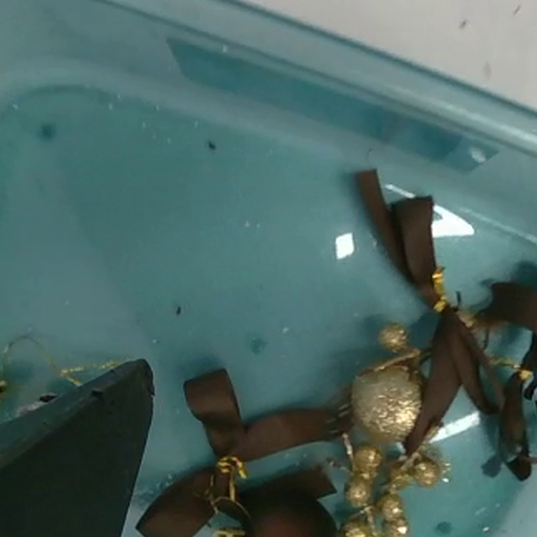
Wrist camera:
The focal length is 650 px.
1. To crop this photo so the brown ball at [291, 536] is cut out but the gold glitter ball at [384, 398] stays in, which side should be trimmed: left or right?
Left
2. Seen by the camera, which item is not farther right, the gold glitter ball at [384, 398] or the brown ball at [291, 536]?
The brown ball
